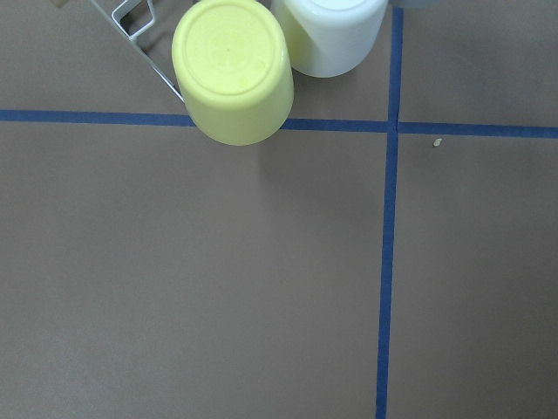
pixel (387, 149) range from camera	14.1 inches
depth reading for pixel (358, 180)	14.1 inches
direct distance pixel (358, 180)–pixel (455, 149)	3.5 inches
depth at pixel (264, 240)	14.2 inches
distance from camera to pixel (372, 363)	14.4 inches
